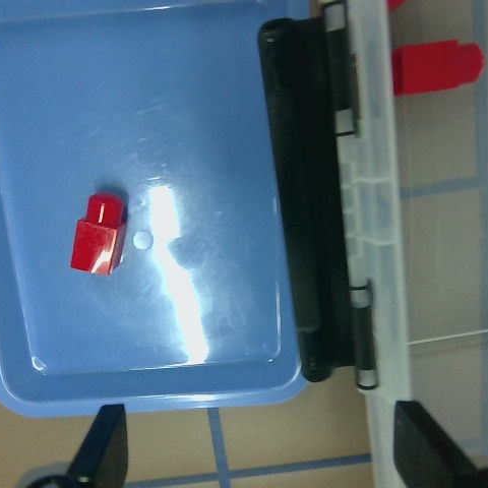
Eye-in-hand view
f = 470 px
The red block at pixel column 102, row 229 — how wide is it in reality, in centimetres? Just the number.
3.4

